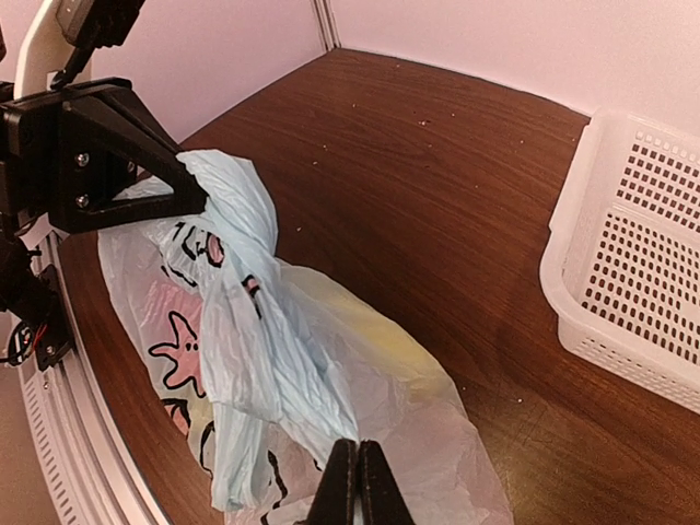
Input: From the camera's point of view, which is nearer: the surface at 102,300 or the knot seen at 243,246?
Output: The knot seen at 243,246.
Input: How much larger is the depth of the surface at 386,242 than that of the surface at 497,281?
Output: 5.1cm.
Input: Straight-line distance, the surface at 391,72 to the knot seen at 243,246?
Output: 58.9cm.
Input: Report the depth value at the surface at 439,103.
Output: 51.6cm.
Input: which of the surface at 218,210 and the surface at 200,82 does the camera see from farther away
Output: The surface at 200,82.
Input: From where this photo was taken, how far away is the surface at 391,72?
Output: 60.8cm.
